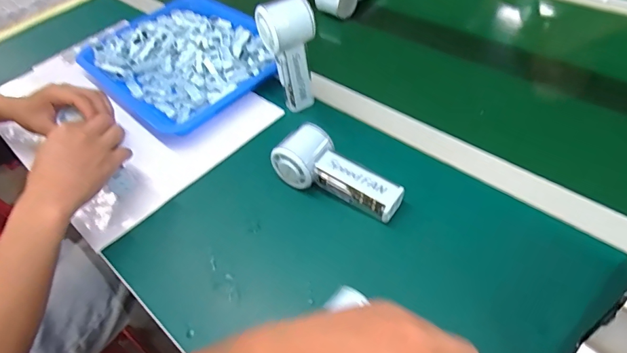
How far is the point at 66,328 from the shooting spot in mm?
595

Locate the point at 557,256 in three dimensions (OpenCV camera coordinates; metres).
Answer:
(0.268, 0.088, 0.456)

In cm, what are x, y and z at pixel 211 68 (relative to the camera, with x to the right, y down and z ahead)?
(-15.8, -16.7, 64.2)

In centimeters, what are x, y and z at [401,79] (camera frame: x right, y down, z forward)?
(20.1, -22.3, 94.8)

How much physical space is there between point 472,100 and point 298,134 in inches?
28.25

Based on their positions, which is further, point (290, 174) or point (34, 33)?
point (34, 33)

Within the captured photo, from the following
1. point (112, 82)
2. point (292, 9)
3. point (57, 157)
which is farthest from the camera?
point (112, 82)

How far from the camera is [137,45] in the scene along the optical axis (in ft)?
2.398

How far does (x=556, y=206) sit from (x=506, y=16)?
0.727 meters

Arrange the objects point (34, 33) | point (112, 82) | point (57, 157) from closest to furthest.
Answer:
point (57, 157) < point (112, 82) < point (34, 33)

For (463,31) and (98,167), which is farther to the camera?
(463,31)

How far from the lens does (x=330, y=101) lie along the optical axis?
0.612 metres

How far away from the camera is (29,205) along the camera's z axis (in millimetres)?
424

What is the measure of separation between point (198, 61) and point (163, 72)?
0.227 feet

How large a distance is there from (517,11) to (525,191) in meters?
0.716

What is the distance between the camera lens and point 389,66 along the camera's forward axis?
2.989 ft

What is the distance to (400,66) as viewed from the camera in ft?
3.035

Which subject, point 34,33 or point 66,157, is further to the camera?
point 34,33

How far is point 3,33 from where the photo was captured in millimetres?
932

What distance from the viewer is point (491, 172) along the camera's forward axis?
503 mm

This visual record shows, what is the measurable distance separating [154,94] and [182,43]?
0.117 m

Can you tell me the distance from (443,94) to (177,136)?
2.280ft

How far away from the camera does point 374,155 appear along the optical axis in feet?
1.716
